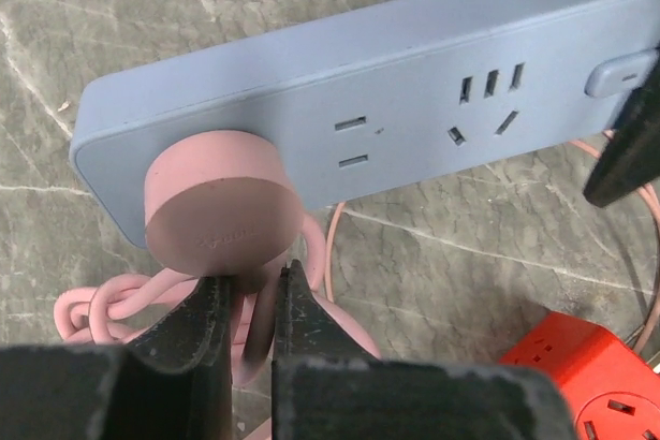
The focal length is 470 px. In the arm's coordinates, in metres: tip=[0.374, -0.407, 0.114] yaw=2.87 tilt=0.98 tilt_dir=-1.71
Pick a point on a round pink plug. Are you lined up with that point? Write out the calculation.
Round pink plug: at (221, 206)
Going straight down, the gripper lands at: (264, 267)
Gap right in the picture ~ 0.004 m
Gap up in the picture ~ 0.015 m
Picture right, in the arm's axes = (cos(yaw), sin(yaw)) = (cos(2.87), sin(2.87)) = (-0.963, 0.268)
Picture up, in the arm's axes = (-sin(yaw), cos(yaw)) = (-0.268, -0.963)
Move = gap right * picture right + gap up * picture up = 0.004 * (-0.963, 0.268) + 0.015 * (-0.268, -0.963) = (-0.008, -0.013) m
New position = tip + move = (0.374, -0.407) + (-0.008, -0.013) = (0.366, -0.420) m
Length of the move = sqrt((-0.008)**2 + (-0.013)**2) = 0.015 m
Lined up (within 0.02 m)? 0.015 < 0.02, so yes
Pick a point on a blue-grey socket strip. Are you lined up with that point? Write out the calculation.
Blue-grey socket strip: at (430, 71)
Going straight down, the gripper lands at: (264, 267)
Gap right in the picture ~ 0.048 m
Gap up in the picture ~ 0.045 m
Picture right, in the arm's axes = (cos(yaw), sin(yaw)) = (cos(2.87), sin(2.87)) = (-0.963, 0.268)
Picture up, in the arm's axes = (-sin(yaw), cos(yaw)) = (-0.268, -0.963)
Move = gap right * picture right + gap up * picture up = 0.048 * (-0.963, 0.268) + 0.045 * (-0.268, -0.963) = (-0.058, -0.030) m
New position = tip + move = (0.374, -0.407) + (-0.058, -0.030) = (0.316, -0.437) m
Length of the move = sqrt((-0.058)**2 + (-0.030)**2) = 0.065 m
Lined up (within 0.02 m)? 0.065 >= 0.02, so no
